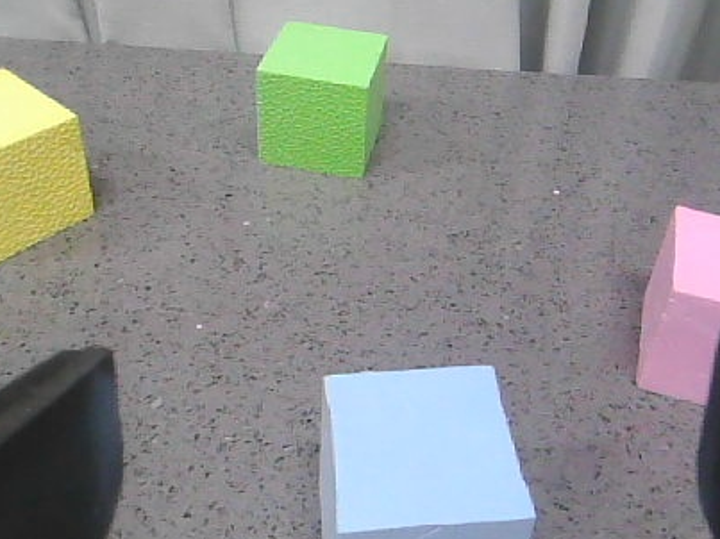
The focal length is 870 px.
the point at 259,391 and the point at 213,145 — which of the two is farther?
the point at 213,145

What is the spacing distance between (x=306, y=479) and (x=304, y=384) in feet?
0.151

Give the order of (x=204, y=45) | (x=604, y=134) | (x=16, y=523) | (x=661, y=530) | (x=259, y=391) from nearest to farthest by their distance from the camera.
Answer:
1. (x=16, y=523)
2. (x=661, y=530)
3. (x=259, y=391)
4. (x=604, y=134)
5. (x=204, y=45)

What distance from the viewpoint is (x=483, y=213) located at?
47.3 centimetres

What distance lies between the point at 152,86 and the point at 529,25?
10.14 inches

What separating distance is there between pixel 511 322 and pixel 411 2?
0.840 ft

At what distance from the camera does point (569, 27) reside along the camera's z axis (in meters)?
0.582

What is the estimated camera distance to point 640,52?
60.1cm

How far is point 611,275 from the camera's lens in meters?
0.439

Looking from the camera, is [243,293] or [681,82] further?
[681,82]

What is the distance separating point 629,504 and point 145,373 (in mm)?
203

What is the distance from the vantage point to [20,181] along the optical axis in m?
0.410

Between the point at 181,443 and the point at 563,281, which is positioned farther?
the point at 563,281

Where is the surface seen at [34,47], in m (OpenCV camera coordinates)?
(-0.211, -0.145, 0.577)

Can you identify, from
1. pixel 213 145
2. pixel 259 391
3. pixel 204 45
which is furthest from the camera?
pixel 204 45

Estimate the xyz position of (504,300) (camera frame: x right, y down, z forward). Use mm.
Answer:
(70, 15, 423)

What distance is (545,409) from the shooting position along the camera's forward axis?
0.374m

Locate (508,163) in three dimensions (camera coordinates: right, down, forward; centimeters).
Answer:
(8.8, -6.3, 51.0)

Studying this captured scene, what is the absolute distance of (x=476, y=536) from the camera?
269 millimetres

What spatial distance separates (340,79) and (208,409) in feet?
0.607

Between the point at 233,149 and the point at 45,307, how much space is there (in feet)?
0.488

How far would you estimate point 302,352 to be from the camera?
1.286 feet

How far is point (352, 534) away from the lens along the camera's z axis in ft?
0.856
